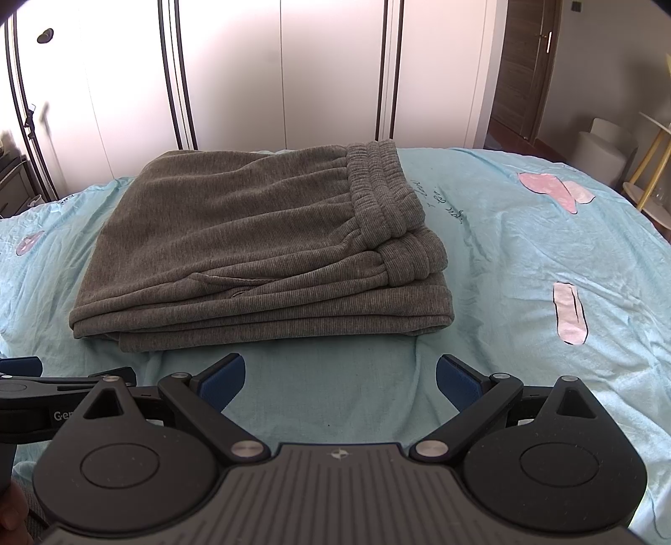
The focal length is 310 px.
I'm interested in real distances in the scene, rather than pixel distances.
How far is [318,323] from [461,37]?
4.553ft

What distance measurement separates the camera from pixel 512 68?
206.6cm

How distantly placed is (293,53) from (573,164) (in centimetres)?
163.6

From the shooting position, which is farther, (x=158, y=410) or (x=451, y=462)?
(x=158, y=410)

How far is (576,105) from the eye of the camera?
1573 millimetres

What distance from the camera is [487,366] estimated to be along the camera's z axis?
0.722 feet

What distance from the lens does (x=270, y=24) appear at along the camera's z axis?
82.3 centimetres

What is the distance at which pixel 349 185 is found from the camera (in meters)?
0.271

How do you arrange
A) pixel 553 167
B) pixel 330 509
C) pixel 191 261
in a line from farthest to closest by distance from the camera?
pixel 553 167, pixel 191 261, pixel 330 509

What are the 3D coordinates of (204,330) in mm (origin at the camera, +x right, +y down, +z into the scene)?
(-103, 34, 218)

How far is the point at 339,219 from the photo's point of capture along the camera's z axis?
24.6 centimetres

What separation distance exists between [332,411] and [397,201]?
0.159 m

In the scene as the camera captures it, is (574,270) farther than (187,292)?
Yes

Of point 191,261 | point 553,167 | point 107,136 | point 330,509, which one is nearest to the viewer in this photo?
point 330,509

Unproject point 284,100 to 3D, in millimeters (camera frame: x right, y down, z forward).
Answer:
(-221, -730, 1064)

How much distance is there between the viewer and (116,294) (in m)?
0.211

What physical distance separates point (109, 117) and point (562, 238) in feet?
5.005

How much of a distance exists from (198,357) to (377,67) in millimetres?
1247

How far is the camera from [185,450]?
0.052 metres

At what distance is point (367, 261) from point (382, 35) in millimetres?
1185

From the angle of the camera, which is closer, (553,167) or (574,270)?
(574,270)

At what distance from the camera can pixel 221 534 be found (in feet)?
0.111

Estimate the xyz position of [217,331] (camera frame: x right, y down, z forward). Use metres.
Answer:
(-0.091, 0.034, 0.218)
